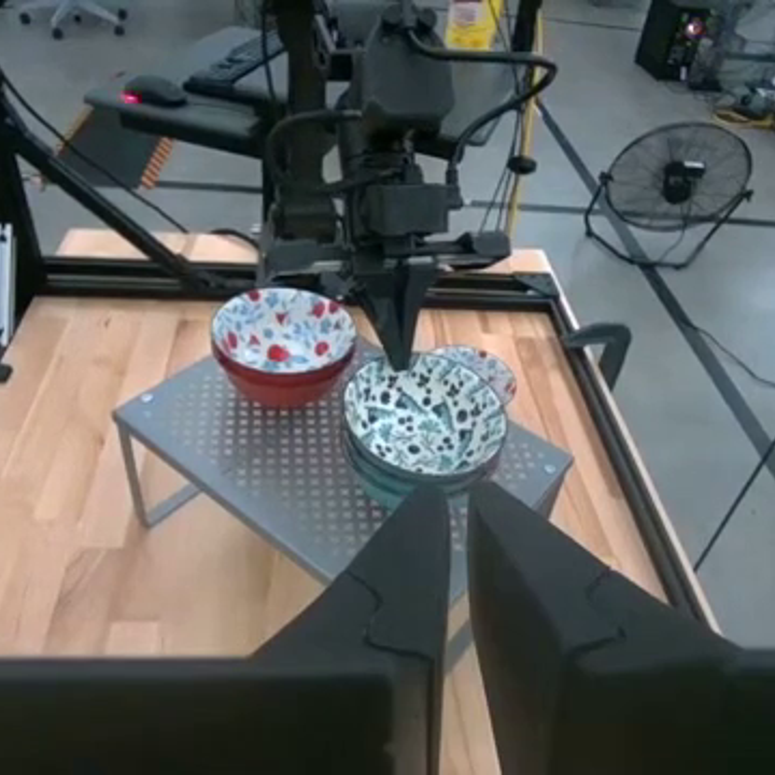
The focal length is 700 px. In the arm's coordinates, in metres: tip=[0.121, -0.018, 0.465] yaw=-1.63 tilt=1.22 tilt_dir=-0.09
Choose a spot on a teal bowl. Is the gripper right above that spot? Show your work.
Teal bowl: pixel (427, 414)
Where the gripper would land: below the picture
Gap right in the picture: about 0.036 m
Gap up in the picture: about 0.296 m
Picture right, in the arm's axes = (cos(yaw), sin(yaw)) = (cos(-1.63), sin(-1.63)) = (-0.059, -0.998)
Picture up, in the arm's axes = (-sin(yaw), cos(yaw)) = (0.998, -0.059)
Move = gap right * picture right + gap up * picture up = 0.036 * (-0.059, -0.998) + 0.296 * (0.998, -0.059) = (0.293, -0.053) m
New position = tip + move = (0.121, -0.018) + (0.293, -0.053) = (0.414, -0.071) m
Distance to move = sqrt(0.293^2 + (-0.053)^2) = 0.298 m
Lined up (within 0.02 m)? 0.298 >= 0.02, so no
